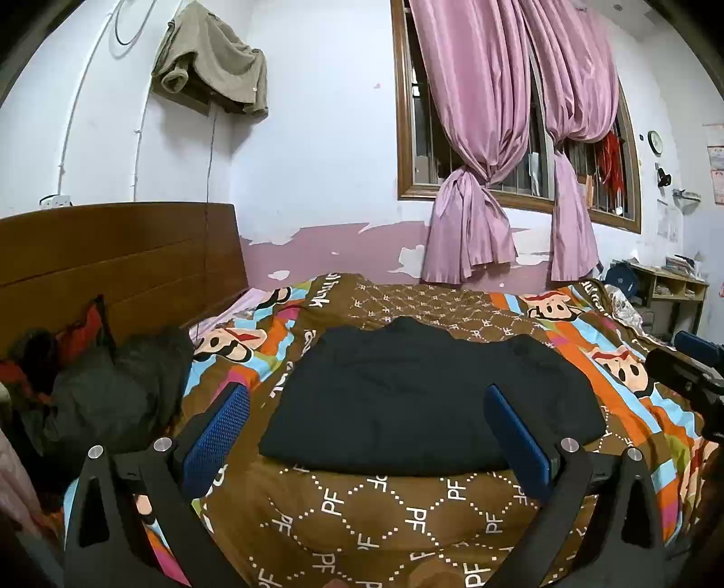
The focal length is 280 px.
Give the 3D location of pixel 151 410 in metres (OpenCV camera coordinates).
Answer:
(-0.350, 0.175, 0.335)

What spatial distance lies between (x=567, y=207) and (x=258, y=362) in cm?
163.3

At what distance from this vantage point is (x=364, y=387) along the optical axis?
1.193 feet

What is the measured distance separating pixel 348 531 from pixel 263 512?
0.107 metres

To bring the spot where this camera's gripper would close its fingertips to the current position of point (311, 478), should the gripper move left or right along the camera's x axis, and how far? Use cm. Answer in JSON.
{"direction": "left", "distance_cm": 6.8}

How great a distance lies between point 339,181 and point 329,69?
70.3 centimetres

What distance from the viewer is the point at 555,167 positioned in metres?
1.152

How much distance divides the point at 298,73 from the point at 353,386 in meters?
1.635

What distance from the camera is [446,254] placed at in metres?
1.300

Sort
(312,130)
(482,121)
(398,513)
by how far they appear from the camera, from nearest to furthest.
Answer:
(398,513) → (482,121) → (312,130)

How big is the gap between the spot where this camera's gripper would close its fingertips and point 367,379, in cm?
25.4

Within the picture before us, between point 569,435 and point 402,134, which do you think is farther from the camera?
point 402,134

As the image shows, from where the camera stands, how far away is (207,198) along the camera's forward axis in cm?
109.4

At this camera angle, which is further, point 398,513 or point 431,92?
point 431,92

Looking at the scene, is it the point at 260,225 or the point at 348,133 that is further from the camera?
the point at 260,225

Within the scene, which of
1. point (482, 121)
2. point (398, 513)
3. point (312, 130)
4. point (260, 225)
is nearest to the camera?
point (398, 513)

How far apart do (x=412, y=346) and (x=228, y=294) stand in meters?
1.099

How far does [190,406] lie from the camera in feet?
1.547

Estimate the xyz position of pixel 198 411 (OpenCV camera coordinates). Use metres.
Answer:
(-0.340, 0.220, 0.468)

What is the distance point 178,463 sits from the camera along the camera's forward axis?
0.057 m

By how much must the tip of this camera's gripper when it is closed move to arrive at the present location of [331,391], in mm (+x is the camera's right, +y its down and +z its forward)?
(-42, 81, 227)

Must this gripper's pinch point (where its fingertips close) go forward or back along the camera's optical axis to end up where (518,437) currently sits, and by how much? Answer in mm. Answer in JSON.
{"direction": "back", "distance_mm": 56}

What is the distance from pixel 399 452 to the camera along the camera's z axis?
0.295 metres

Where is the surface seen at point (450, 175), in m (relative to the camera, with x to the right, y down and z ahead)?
(0.436, -0.654, 1.235)

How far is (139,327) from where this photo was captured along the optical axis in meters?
0.661

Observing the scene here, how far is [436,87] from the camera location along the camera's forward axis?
40.44 inches

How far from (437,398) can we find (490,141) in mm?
1331
